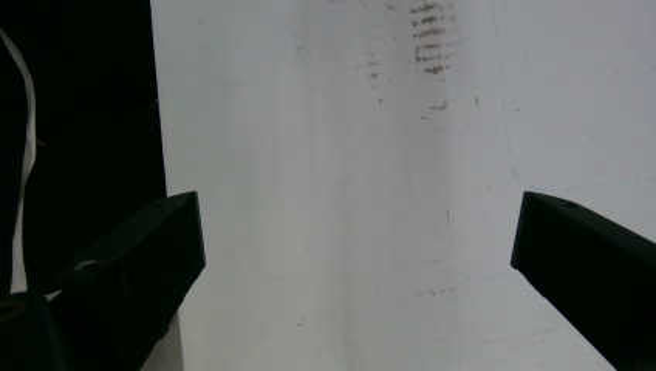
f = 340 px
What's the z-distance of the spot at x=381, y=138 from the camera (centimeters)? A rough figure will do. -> The spot at x=381, y=138 lies at roughly 29 centimeters from the camera.
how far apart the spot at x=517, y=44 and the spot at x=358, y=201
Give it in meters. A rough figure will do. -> The straight-line distance between the spot at x=517, y=44 and the spot at x=358, y=201 is 0.20 meters.
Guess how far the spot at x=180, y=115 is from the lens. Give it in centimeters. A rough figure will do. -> The camera is separated from the spot at x=180, y=115 by 28 centimeters.
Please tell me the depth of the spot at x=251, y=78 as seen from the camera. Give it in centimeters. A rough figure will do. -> Looking through the camera, the spot at x=251, y=78 is about 29 centimeters away.
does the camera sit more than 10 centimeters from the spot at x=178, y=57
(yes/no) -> Yes.
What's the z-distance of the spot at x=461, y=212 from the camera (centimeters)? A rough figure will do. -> The estimated depth of the spot at x=461, y=212 from the camera is 30 centimeters.
